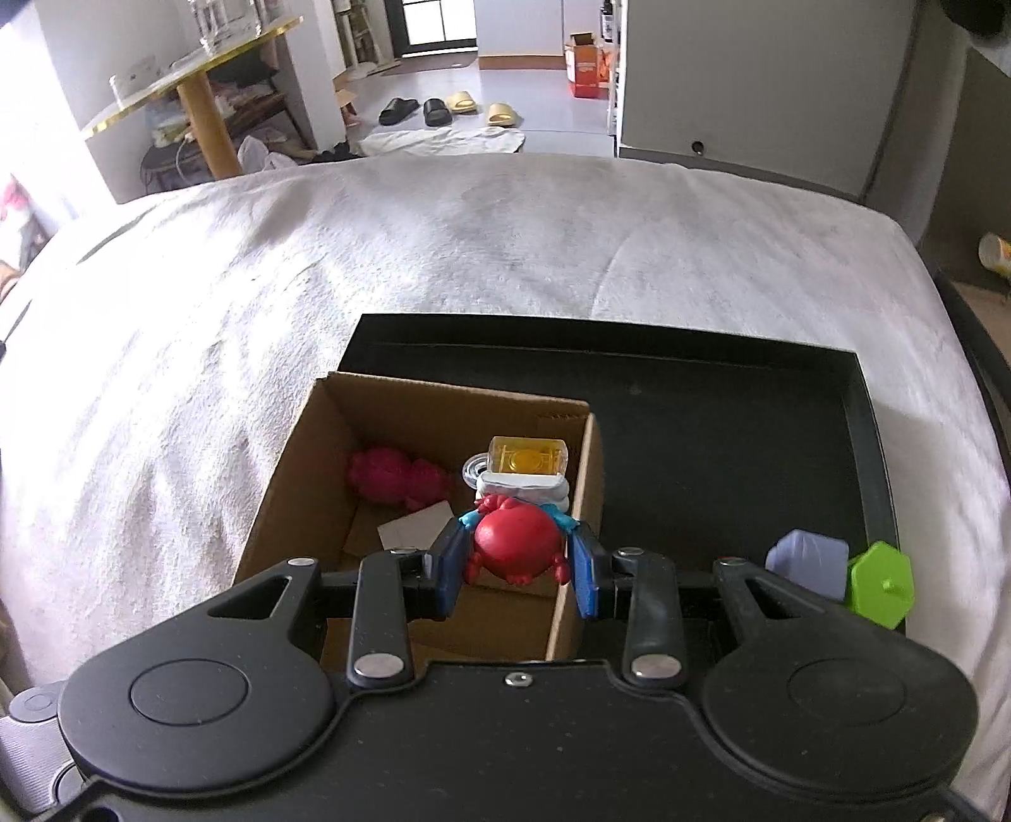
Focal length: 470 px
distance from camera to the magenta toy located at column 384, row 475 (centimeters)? ~27.8 cm
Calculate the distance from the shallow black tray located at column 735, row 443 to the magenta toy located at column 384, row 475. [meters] ~0.252 m
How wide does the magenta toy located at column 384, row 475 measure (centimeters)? ~3.2 cm
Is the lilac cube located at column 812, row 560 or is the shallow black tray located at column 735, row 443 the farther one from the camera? The shallow black tray
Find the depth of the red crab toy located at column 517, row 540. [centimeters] ~12.3 cm
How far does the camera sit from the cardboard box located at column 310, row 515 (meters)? ~0.248 m
